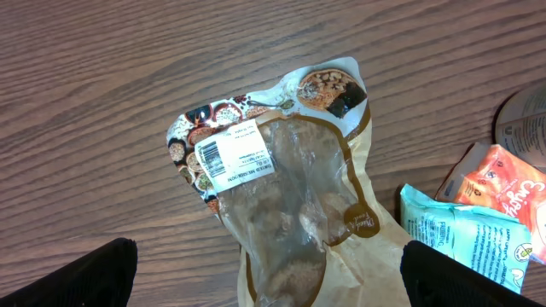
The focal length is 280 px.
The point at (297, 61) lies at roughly 0.21 m from the camera.
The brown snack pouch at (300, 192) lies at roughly 0.18 m from the camera.
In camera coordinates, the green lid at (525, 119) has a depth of 0.18 m.
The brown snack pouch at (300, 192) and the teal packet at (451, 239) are 0.10 m apart.
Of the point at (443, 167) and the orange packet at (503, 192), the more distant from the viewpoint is the point at (443, 167).
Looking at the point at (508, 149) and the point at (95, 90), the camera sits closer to the point at (508, 149).
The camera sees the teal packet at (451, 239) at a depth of 0.17 m.
